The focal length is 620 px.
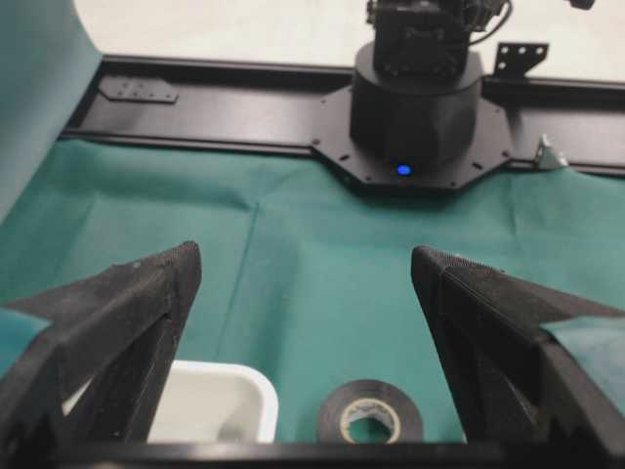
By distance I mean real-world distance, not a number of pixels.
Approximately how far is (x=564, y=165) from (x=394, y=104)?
186 millimetres

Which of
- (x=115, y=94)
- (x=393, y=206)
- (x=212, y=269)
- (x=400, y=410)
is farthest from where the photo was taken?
(x=115, y=94)

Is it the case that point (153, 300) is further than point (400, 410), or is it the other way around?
point (400, 410)

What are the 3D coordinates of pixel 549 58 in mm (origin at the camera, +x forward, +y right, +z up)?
(836, 333, 233)

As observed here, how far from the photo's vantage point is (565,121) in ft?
2.279

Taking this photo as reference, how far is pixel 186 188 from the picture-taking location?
614 mm

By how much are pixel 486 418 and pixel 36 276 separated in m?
0.486

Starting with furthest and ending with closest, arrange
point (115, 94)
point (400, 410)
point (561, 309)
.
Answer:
point (115, 94) > point (400, 410) > point (561, 309)

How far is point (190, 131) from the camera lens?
0.697 meters

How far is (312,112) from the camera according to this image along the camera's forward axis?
0.721 m

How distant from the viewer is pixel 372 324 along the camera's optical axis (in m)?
0.478

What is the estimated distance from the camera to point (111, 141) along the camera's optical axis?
0.671 metres

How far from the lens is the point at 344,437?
1.264ft

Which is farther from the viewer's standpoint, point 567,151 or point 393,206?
point 567,151

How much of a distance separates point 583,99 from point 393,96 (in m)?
0.295

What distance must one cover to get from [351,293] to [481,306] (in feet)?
1.299

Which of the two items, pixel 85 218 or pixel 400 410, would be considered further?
pixel 85 218

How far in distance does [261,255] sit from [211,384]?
156 millimetres

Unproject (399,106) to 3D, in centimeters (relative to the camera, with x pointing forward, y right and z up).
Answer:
(57.4, 9.0, 11.4)

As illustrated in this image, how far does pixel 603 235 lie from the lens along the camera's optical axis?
0.551 metres

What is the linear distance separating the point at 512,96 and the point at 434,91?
217mm

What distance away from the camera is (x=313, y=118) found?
0.670 meters

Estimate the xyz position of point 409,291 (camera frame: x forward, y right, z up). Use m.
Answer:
(0.504, 0.087, -0.050)
